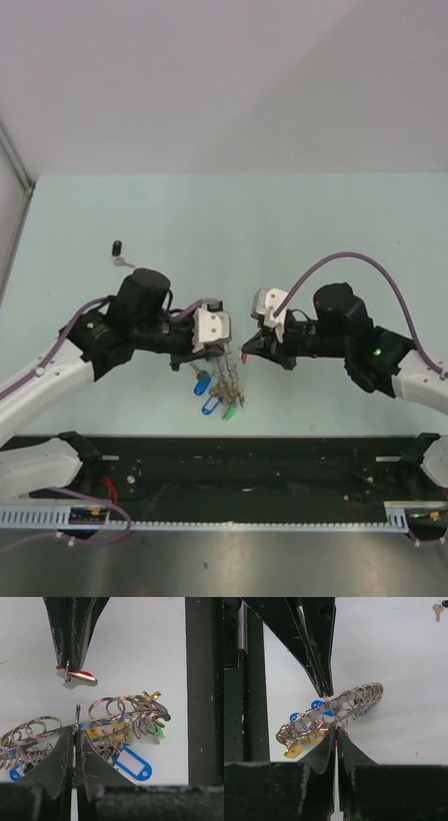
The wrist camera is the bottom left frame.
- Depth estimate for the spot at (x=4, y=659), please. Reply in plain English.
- The spot at (x=4, y=659) sits about 32.2 centimeters away.
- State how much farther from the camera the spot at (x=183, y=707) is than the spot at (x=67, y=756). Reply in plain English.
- It's 21.2 centimeters farther away.
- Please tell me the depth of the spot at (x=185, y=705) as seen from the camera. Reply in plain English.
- Maybe 31.2 centimeters.
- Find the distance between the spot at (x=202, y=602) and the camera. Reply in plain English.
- The spot at (x=202, y=602) sits about 33.1 centimeters away.
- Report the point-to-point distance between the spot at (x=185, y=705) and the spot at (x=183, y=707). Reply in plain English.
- About 0.3 centimeters, straight-line.
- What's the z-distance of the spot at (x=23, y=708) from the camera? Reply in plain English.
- It's 31.5 centimeters away.
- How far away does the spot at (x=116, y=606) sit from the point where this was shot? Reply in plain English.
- Roughly 32.7 centimeters.
